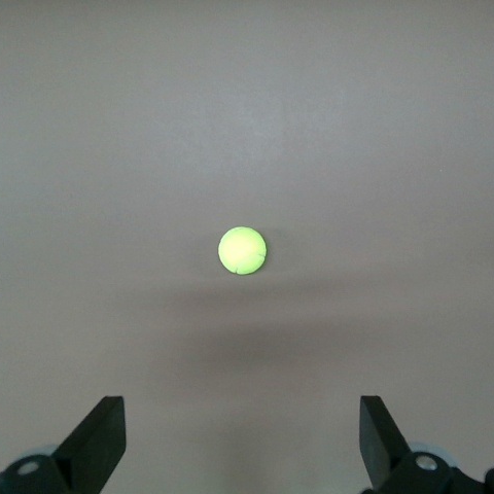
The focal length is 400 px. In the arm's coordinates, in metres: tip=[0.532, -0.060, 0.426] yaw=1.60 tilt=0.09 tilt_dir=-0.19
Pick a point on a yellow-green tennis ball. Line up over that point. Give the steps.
Yellow-green tennis ball: at (241, 249)
Going straight down, the gripper lands at: (267, 244)
Error right in the image ~ -0.035 m
Error up in the image ~ -0.003 m
Image right, in the arm's axes = (cos(yaw), sin(yaw)) = (cos(1.60), sin(1.60)) = (-0.029, 1.000)
Image up, in the arm's axes = (-sin(yaw), cos(yaw)) = (-1.000, -0.029)
Move = error right * image right + error up * image up = -0.035 * (-0.029, 1.000) + (-0.003) * (-1.000, -0.029) = (0.004, -0.035) m
Goal = tip + move = (0.532, -0.060) + (0.004, -0.035) = (0.536, -0.095) m
Length of the move = sqrt(0.004**2 + (-0.035)**2) = 0.035 m
Lined up already (within 0.02 m)? 0.035 >= 0.02, so no
